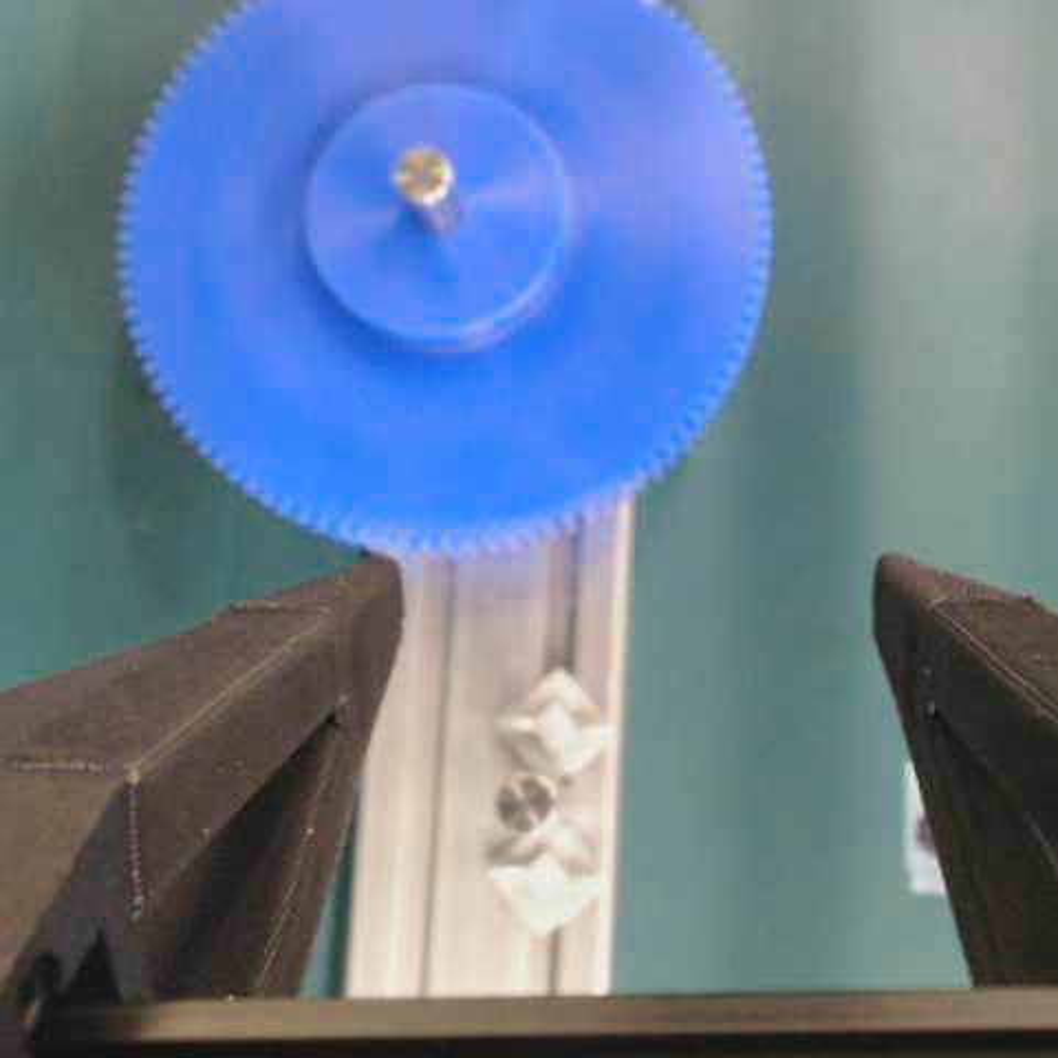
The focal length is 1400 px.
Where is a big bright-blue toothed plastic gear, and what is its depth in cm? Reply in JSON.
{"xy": [413, 386], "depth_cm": 32.7}
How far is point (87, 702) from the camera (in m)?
0.11
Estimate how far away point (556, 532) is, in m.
0.34
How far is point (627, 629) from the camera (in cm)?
36.7
